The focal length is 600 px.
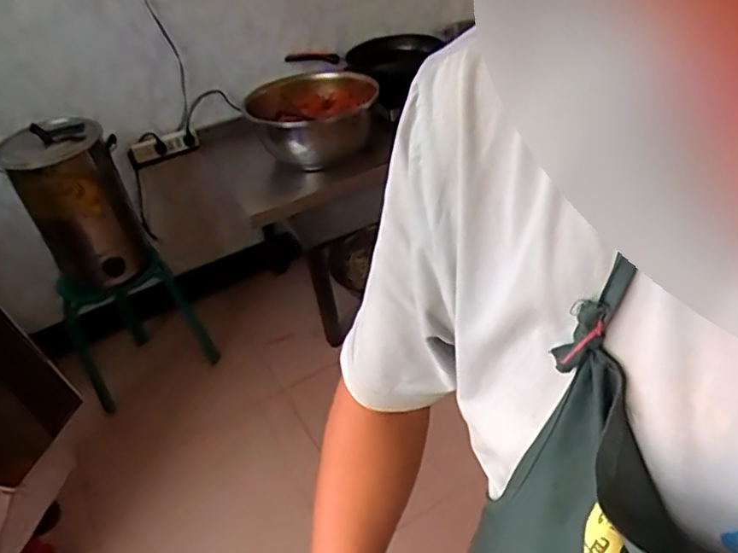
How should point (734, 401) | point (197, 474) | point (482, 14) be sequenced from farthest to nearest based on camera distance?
point (482, 14) → point (197, 474) → point (734, 401)

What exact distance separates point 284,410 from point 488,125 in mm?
1585

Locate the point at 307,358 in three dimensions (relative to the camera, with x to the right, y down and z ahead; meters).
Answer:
(-0.188, 0.257, 1.899)

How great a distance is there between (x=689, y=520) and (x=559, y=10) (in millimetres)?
2313

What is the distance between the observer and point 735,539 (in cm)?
24.3

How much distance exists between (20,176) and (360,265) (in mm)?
1108

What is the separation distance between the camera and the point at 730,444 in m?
0.227

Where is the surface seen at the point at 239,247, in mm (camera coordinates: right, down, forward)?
(-464, -104, 2212)

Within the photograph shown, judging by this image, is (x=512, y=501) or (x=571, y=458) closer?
(x=571, y=458)

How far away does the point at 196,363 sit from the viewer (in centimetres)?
197.0

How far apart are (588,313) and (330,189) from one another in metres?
1.455

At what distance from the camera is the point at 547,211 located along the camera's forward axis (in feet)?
0.857

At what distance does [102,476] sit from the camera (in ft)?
5.085

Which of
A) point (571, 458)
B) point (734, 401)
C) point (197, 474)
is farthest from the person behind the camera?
point (197, 474)

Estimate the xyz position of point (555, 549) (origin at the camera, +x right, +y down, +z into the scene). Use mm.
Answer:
(97, 142, 308)

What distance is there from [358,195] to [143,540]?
104.6 centimetres

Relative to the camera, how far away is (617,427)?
25.1cm

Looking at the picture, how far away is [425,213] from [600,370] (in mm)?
115

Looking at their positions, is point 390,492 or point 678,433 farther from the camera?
point 390,492

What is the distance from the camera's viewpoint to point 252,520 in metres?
1.613

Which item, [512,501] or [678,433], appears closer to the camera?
[678,433]

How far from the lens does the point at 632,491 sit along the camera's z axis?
25.2 centimetres

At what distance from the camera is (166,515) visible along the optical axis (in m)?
1.561
